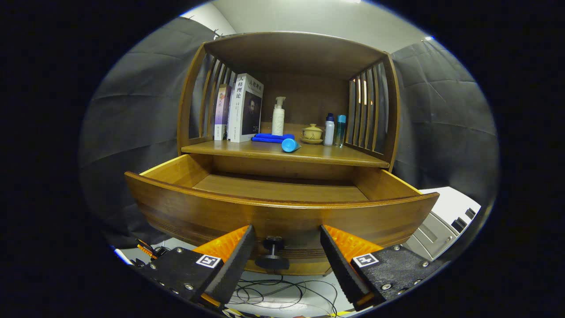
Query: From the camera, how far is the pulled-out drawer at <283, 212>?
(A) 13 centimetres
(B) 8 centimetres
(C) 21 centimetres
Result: A
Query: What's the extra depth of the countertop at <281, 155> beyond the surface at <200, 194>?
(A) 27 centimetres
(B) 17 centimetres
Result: B
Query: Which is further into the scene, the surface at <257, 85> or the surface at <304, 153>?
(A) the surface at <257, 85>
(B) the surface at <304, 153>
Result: A
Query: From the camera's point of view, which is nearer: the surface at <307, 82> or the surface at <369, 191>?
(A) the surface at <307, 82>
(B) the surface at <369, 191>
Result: B
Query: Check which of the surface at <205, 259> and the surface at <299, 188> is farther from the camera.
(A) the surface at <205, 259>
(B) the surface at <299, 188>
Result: B
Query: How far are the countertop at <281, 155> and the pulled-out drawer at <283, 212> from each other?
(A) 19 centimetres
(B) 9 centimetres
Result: A
